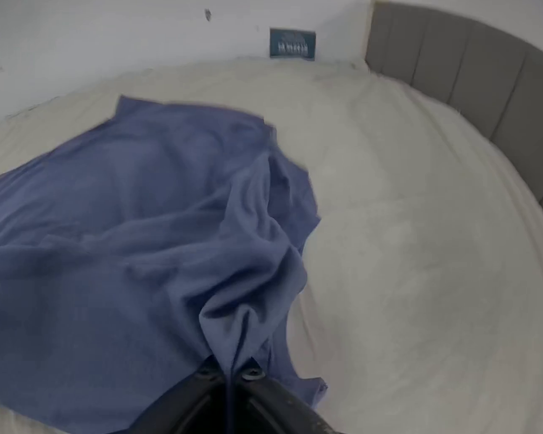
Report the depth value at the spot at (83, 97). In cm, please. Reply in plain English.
The distance between the camera and the spot at (83, 97) comes out to 48.8 cm.
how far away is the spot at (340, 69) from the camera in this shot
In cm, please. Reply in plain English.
The range from the camera to the spot at (340, 69) is 65.7 cm.
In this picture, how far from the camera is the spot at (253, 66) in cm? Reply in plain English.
Judging by eye, the spot at (253, 66) is 59.5 cm from the camera.
